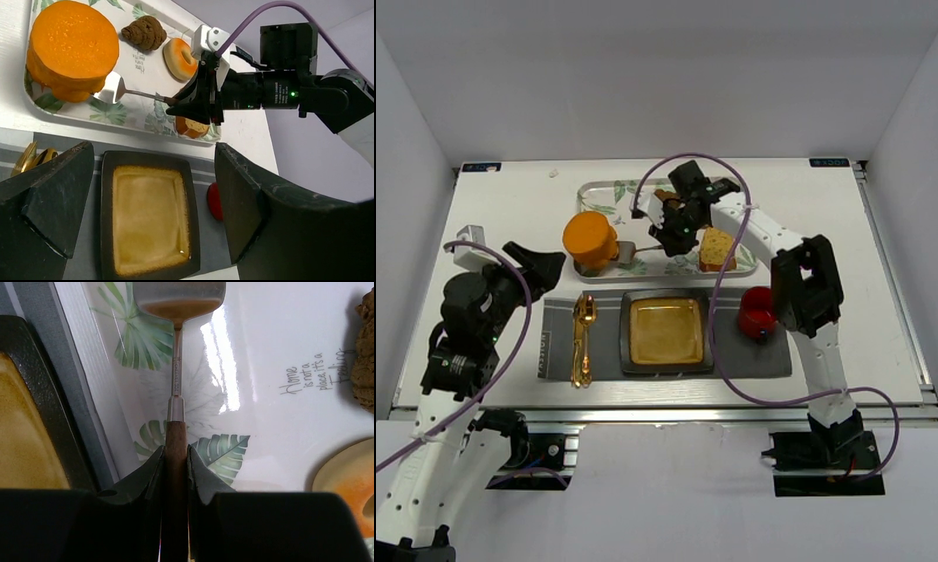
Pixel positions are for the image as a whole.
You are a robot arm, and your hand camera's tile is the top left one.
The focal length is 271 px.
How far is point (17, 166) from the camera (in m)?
0.333
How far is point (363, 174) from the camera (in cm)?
71.8
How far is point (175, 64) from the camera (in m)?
0.580
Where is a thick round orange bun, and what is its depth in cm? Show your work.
Position in the image: (75, 42)
Edges: (49, 87), (94, 9)
Apparent size = sqrt((94 - 49)^2 + (87 - 9)^2) = 90 px
Real size: about 11.7 cm
Depth = focal length * real size / apparent size = 271 * 11.7 / 90 = 35.2 cm
